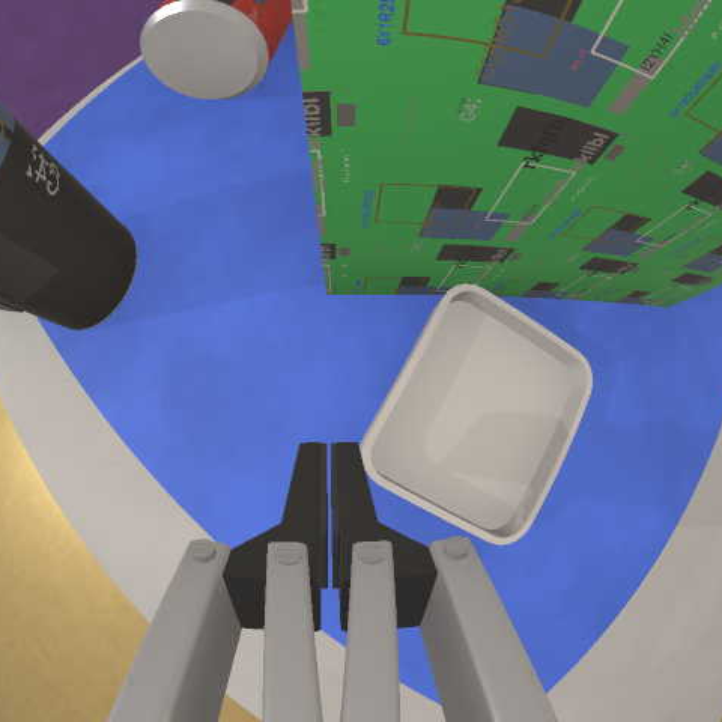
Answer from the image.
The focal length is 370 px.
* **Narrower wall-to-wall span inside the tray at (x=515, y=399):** 6.3 centimetres
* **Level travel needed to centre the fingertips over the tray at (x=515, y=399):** 5.7 centimetres
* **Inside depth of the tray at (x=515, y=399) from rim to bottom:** 1.1 centimetres
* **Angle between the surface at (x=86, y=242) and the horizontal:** 90°
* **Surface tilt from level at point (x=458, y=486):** 0°
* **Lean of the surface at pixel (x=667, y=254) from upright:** 0°
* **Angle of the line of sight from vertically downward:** 10°
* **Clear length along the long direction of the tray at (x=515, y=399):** 7.1 centimetres
